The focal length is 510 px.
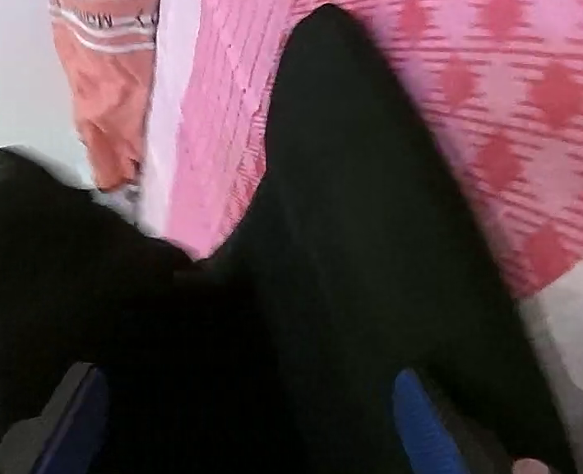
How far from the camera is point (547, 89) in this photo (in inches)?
3.91

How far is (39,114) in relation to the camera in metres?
0.75

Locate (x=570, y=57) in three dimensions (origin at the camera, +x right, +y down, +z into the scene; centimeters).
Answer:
(6.0, -3.8, 9.1)

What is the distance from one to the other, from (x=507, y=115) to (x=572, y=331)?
0.05 metres

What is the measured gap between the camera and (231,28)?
0.29 meters

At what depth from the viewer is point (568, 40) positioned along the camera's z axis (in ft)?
0.30

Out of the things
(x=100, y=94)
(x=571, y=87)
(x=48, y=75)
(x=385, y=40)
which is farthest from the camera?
(x=48, y=75)

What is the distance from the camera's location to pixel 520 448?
96mm

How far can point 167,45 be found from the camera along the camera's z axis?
1.562 feet

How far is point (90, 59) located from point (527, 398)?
590mm

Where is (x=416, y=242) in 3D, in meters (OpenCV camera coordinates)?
(0.031, 0.001, 0.124)

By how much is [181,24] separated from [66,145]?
51.9 cm

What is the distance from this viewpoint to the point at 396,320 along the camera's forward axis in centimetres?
12.8

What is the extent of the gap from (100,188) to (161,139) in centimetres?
22.9

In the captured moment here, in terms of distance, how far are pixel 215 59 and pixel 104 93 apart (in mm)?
325

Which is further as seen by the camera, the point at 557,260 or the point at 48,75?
the point at 48,75

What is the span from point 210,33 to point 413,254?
0.27m

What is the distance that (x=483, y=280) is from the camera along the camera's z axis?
0.364 feet

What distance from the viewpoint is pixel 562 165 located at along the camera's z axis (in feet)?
0.33

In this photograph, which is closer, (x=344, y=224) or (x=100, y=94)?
(x=344, y=224)

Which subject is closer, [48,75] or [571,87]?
[571,87]

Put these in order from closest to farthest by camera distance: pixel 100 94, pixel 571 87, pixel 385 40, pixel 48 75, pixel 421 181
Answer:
pixel 571 87, pixel 421 181, pixel 385 40, pixel 100 94, pixel 48 75

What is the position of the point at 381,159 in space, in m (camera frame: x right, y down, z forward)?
(0.024, -0.021, 0.135)
